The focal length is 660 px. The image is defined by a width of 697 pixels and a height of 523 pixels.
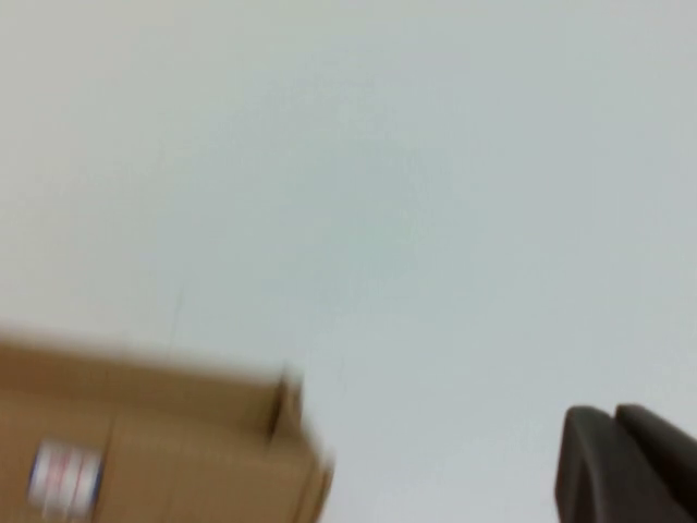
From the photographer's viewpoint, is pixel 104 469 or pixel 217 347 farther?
pixel 217 347

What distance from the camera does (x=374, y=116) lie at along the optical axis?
24.46 inches

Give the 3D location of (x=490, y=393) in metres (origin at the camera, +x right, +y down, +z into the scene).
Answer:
(0.142, 0.117, 0.654)

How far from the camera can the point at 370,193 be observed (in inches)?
24.70

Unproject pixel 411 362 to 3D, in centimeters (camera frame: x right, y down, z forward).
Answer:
(6.3, 8.4, 64.5)

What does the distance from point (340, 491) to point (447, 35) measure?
44.7 centimetres

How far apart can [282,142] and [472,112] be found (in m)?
0.18

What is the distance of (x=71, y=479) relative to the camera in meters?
0.40

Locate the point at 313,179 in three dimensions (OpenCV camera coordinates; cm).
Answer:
(-3.1, -9.1, 62.1)

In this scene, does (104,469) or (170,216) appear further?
(170,216)

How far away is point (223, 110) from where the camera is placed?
1.995 ft

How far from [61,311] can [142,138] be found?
0.569 feet

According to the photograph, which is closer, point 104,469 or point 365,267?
point 104,469

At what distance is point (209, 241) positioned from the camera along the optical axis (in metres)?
0.62

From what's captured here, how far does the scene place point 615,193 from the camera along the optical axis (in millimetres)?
652

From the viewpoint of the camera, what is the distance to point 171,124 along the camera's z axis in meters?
0.60

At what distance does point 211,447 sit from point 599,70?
49.8 centimetres

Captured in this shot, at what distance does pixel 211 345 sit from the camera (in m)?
0.62

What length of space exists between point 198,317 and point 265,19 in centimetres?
28.1

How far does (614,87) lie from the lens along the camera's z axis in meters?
0.64

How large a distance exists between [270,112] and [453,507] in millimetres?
421
